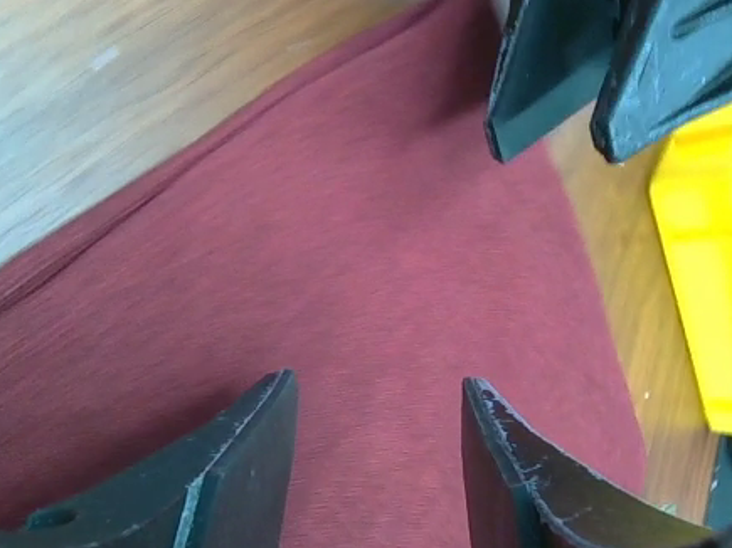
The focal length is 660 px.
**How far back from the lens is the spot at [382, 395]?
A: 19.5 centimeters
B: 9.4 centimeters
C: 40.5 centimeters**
A

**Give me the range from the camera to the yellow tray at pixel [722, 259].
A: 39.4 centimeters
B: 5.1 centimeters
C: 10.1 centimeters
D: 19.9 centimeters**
A

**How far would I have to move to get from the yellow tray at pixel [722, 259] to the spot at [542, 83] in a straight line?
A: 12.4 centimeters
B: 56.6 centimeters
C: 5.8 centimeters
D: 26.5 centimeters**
D

